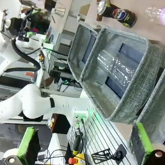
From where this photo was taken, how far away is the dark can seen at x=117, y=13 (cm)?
roughly 54.5 centimeters
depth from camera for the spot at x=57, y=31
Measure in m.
roughly 2.111 meters
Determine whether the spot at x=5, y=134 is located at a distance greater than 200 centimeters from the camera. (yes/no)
yes
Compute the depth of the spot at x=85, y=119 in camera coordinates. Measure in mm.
roughly 1027 millimeters
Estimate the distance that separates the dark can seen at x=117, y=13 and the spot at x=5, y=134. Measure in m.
roughly 4.009 meters
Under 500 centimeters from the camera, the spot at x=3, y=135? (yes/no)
yes
